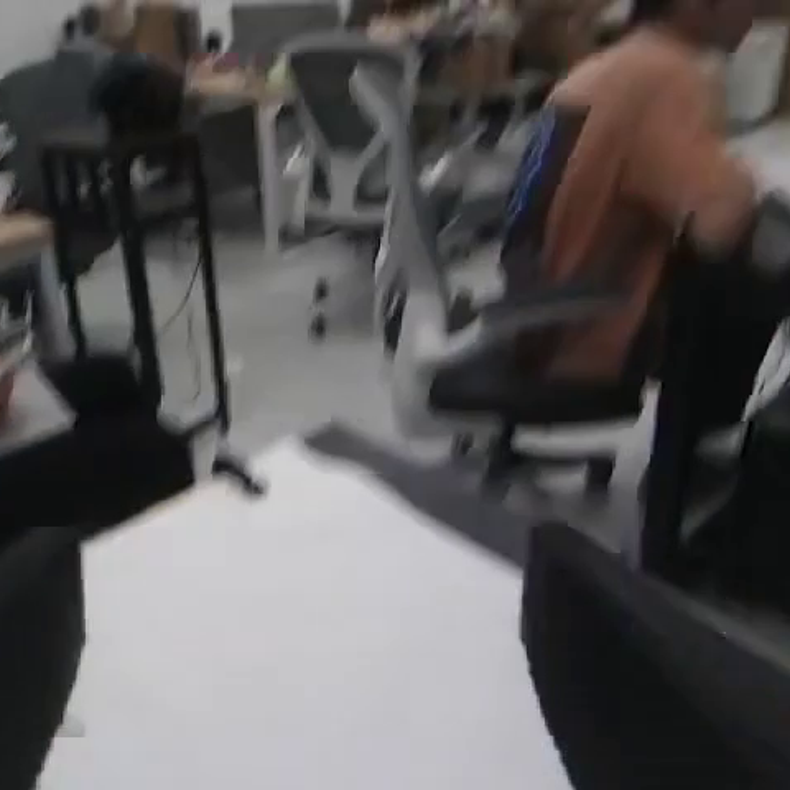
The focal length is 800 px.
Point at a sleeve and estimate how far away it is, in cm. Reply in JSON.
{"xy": [683, 171], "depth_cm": 131.1}
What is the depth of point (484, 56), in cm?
329.9
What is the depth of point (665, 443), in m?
1.474
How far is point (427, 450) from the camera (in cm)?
214.5
